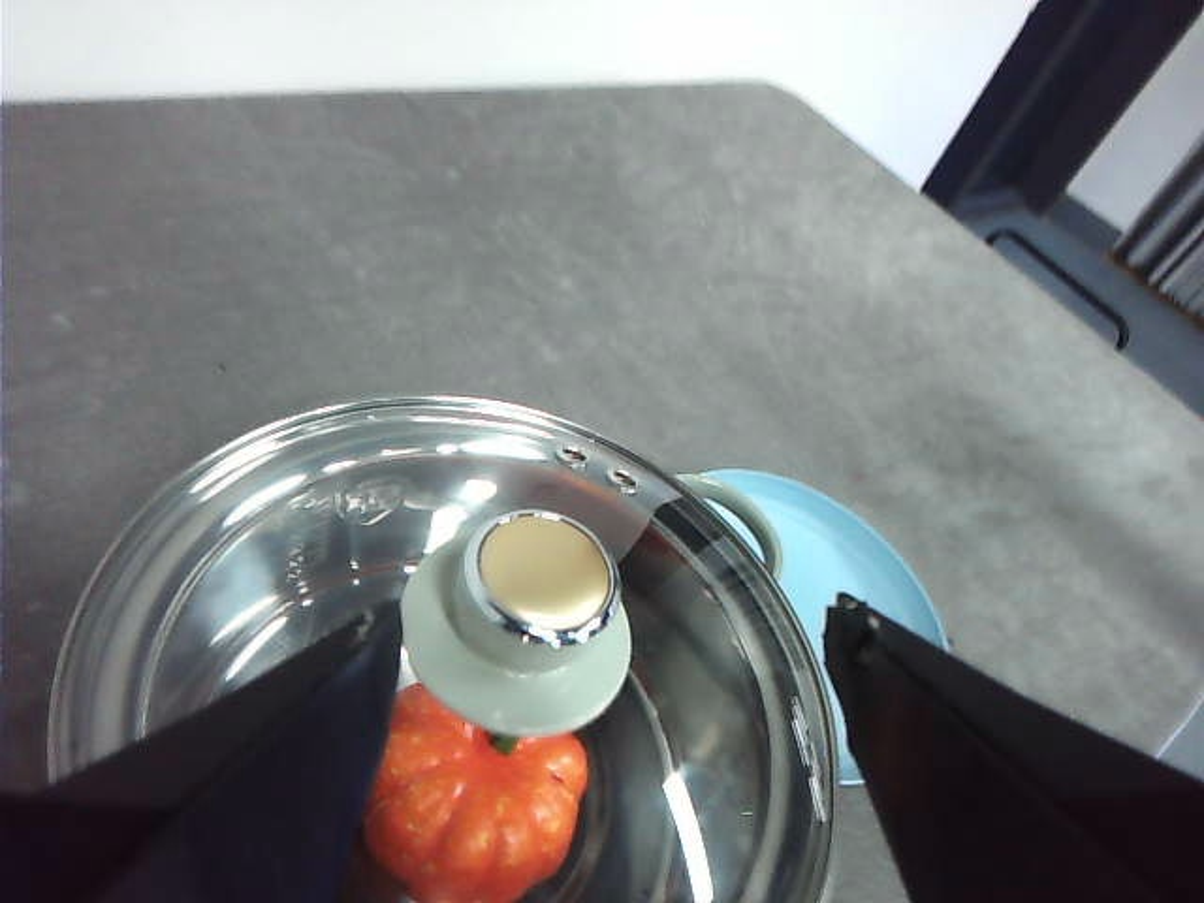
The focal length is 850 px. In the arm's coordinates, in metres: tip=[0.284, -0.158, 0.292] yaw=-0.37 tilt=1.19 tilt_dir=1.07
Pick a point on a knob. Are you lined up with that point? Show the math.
Knob: pixel (518, 631)
Where the gripper would land if lowered straight down: below the image
Gap right in the image: about -0.001 m
Gap up in the image: about 0.056 m
Image right, in the arm's axes = (cos(yaw), sin(yaw)) = (cos(-0.37), sin(-0.37)) = (0.932, -0.362)
Image up, in the arm's axes = (-sin(yaw), cos(yaw)) = (0.362, 0.932)
Move = gap right * image right + gap up * image up = -0.001 * (0.932, -0.362) + 0.056 * (0.362, 0.932) = (0.019, 0.053) m
Goal = tip + move = (0.284, -0.158) + (0.019, 0.053) = (0.303, -0.105) m
Length of the move = sqrt(0.019^2 + 0.053^2) = 0.056 m
Lined up (within 0.02 m)? 0.056 >= 0.02, so no
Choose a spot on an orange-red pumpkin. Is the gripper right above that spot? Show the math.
Orange-red pumpkin: pixel (473, 800)
Where the gripper would land if lowered straight down: below the image
Gap right in the image: about 0.001 m
Gap up in the image: about 0.047 m
Image right, in the arm's axes = (cos(yaw), sin(yaw)) = (cos(-0.37), sin(-0.37)) = (0.932, -0.362)
Image up, in the arm's axes = (-sin(yaw), cos(yaw)) = (0.362, 0.932)
Move = gap right * image right + gap up * image up = 0.001 * (0.932, -0.362) + 0.047 * (0.362, 0.932) = (0.018, 0.043) m
Goal = tip + move = (0.284, -0.158) + (0.018, 0.043) = (0.302, -0.115) m
Length of the move = sqrt(0.018^2 + 0.043^2) = 0.047 m
Lined up (within 0.02 m)? 0.047 >= 0.02, so no
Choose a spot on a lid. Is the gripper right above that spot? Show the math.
Lid: pixel (285, 546)
Where the gripper would land if lowered straight down: below the image
Gap right in the image: about -0.080 m
Gap up in the image: about 0.133 m
Image right, in the arm's axes = (cos(yaw), sin(yaw)) = (cos(-0.37), sin(-0.37)) = (0.932, -0.362)
Image up, in the arm's axes = (-sin(yaw), cos(yaw)) = (0.362, 0.932)
Move = gap right * image right + gap up * image up = -0.080 * (0.932, -0.362) + 0.133 * (0.362, 0.932) = (-0.026, 0.153) m
Goal = tip + move = (0.284, -0.158) + (-0.026, 0.153) = (0.258, -0.005) m
Length of the move = sqrt((-0.026)^2 + 0.153^2) = 0.155 m
Lined up (within 0.02 m)? 0.155 >= 0.02, so no
